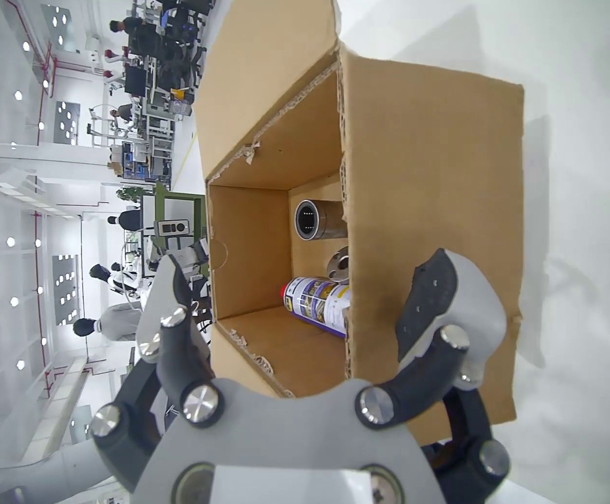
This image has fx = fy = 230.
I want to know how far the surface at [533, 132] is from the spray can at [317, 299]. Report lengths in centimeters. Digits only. 25.9
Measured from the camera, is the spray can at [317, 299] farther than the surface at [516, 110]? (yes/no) yes
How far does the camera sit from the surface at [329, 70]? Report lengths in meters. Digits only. 0.133
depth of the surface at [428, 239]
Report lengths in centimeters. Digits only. 12.5
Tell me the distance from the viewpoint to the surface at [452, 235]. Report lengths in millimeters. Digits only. 126
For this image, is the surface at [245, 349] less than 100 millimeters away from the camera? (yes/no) no
